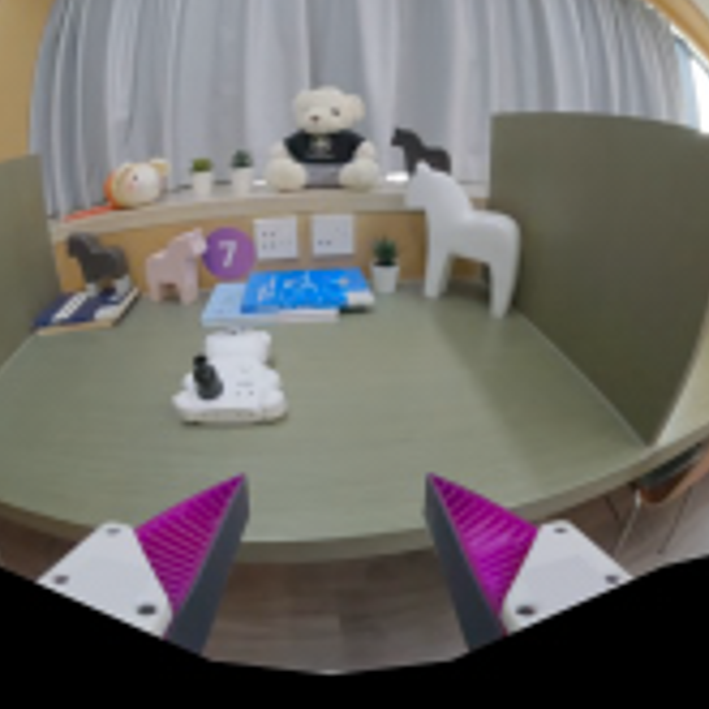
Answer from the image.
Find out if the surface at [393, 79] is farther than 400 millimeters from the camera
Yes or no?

Yes

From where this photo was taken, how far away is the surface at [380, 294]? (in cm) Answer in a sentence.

The camera is separated from the surface at [380, 294] by 75.4 centimeters.

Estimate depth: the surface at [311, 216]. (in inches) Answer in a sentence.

Looking through the camera, the surface at [311, 216] is about 28.6 inches away.

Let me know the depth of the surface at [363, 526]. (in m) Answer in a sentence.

From where the picture was taken, the surface at [363, 526] is about 0.317 meters away.

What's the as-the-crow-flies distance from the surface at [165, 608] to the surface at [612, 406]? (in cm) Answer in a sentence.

The straight-line distance between the surface at [165, 608] and the surface at [612, 406] is 55.4 centimeters.

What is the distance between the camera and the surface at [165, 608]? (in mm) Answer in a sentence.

From where the picture was taken, the surface at [165, 608] is about 64 millimeters away.

